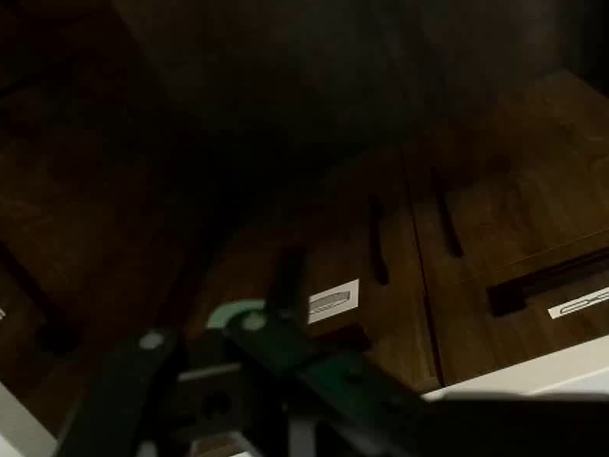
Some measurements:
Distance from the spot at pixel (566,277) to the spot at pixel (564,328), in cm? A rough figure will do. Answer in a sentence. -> Measured point to point, the spot at pixel (564,328) and the spot at pixel (566,277) are 8 cm apart.
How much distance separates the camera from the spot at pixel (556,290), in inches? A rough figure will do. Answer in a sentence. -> The range from the camera to the spot at pixel (556,290) is 22 in.
